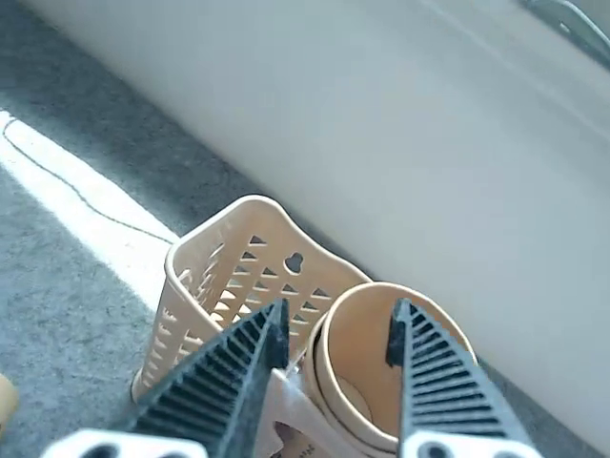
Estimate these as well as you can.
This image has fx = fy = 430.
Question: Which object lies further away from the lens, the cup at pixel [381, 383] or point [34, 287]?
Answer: Point [34, 287].

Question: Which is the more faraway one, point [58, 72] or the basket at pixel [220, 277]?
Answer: Point [58, 72].

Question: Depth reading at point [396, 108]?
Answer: 34.8 cm.

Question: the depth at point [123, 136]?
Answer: 42.4 cm.

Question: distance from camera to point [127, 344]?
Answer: 30.8 cm.

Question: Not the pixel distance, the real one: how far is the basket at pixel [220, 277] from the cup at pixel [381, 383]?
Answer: 11.7 cm.

